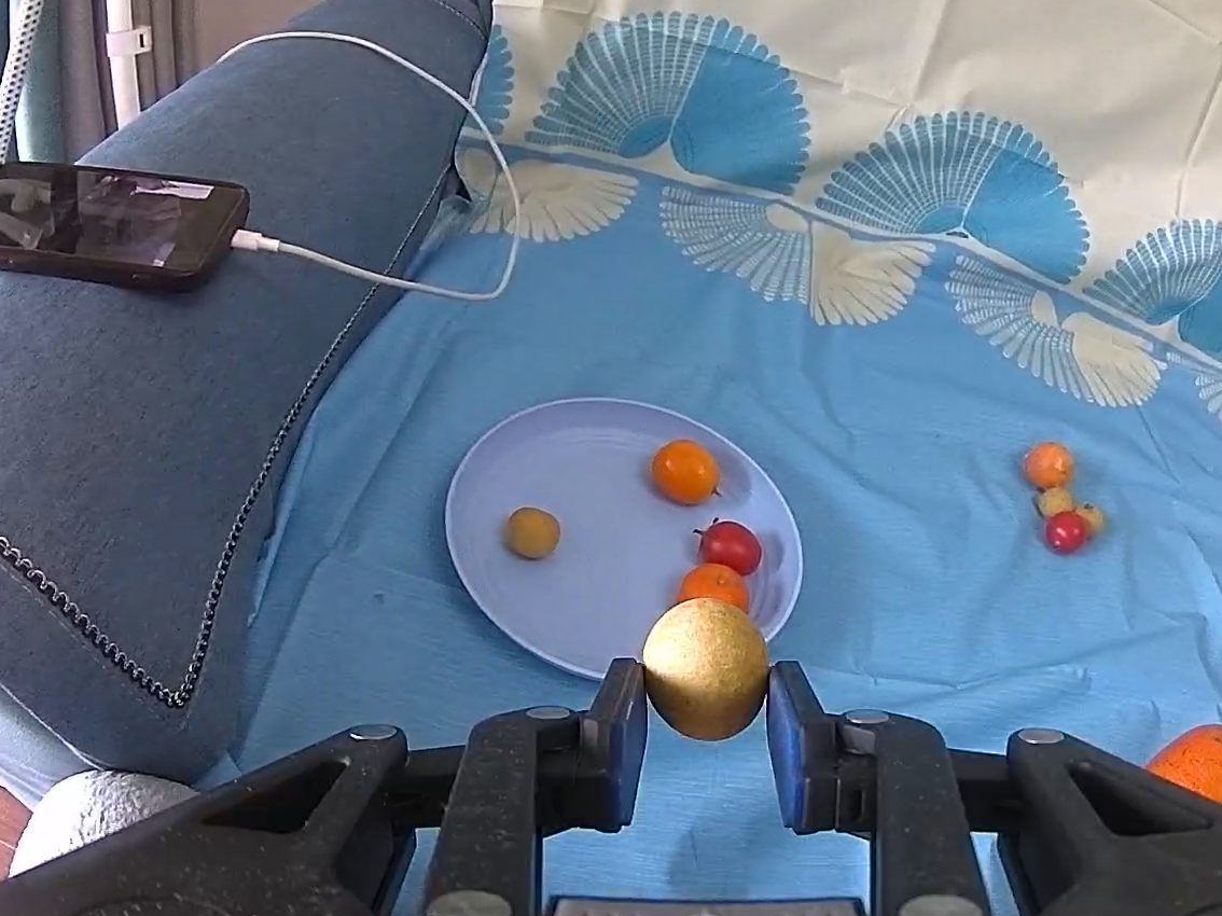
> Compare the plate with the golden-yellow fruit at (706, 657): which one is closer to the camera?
The golden-yellow fruit
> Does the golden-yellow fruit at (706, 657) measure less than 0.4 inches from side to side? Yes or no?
No
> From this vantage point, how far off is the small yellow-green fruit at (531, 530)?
15.8 inches
